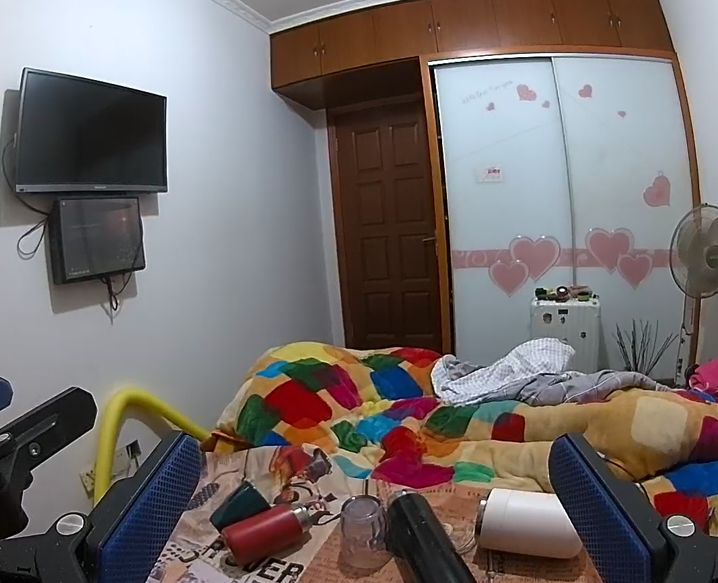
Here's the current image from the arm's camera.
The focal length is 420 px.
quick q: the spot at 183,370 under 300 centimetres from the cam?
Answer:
Yes
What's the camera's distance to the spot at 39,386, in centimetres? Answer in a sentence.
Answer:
From the lens, the spot at 39,386 is about 107.6 centimetres away.
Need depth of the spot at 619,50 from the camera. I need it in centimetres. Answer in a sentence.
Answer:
The depth of the spot at 619,50 is 176.2 centimetres.
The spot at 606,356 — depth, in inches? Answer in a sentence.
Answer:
The spot at 606,356 appears at a camera distance of 80.5 inches.
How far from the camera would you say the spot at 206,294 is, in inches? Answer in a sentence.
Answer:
The distance from the camera to the spot at 206,294 is 77.7 inches.
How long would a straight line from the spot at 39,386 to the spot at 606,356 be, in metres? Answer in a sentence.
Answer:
The 3D distance between the spot at 39,386 and the spot at 606,356 comes to 2.676 metres.
